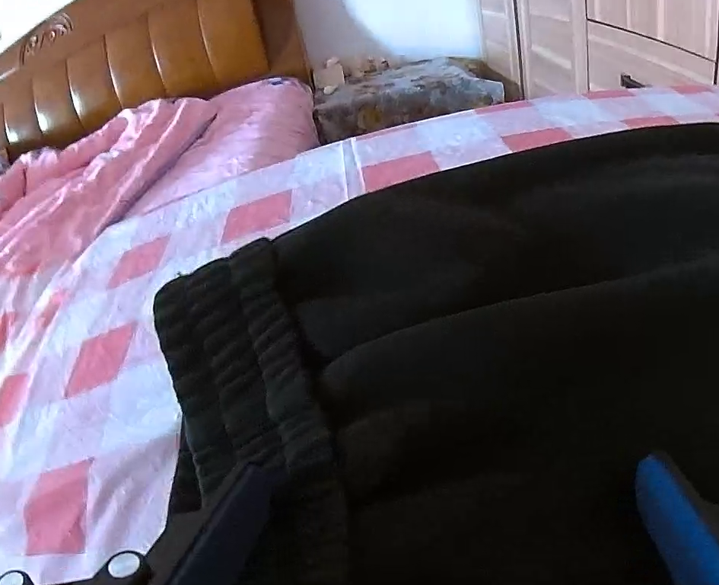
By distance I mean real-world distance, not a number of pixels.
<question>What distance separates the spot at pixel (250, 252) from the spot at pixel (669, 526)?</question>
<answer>13.8 centimetres.</answer>
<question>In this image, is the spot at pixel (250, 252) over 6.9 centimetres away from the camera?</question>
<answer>Yes.</answer>
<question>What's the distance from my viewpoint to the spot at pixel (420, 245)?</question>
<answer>14.6 centimetres.</answer>
